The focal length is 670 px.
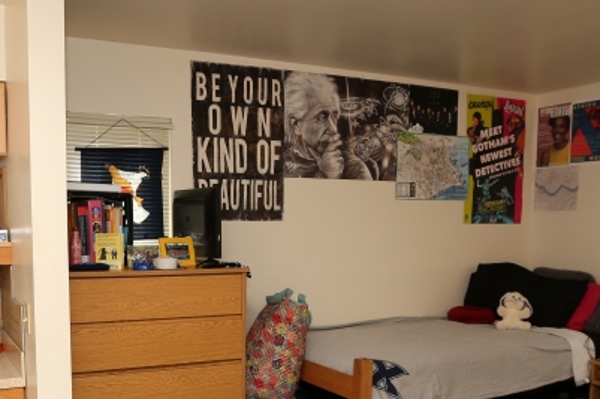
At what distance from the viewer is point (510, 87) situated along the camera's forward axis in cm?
506

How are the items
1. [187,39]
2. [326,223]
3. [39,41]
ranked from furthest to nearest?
[326,223] > [187,39] > [39,41]

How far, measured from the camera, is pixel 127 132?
376 centimetres

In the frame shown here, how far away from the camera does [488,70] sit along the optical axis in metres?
4.50

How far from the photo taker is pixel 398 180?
4677mm

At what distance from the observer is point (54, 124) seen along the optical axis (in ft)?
8.14

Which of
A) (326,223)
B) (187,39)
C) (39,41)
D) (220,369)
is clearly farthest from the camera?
(326,223)

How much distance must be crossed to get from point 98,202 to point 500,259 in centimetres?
333

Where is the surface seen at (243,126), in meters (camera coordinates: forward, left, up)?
(4.09, 0.35, 0.43)

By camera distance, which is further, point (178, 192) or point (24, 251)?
point (178, 192)

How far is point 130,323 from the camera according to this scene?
9.41 ft

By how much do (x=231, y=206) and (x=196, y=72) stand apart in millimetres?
798

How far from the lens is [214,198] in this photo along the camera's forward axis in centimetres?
332

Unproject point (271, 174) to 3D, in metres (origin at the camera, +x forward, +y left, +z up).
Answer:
(4.16, 0.18, 0.15)

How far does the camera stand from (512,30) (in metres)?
3.58

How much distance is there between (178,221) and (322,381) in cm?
116

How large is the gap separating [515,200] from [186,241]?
9.75ft

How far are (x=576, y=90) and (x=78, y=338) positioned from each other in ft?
12.7

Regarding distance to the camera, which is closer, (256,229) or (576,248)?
(256,229)

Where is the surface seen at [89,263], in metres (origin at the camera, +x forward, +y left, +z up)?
(2.86, 0.92, -0.28)

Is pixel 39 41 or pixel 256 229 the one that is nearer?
pixel 39 41

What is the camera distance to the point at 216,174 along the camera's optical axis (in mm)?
3989

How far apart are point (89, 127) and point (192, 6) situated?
953mm
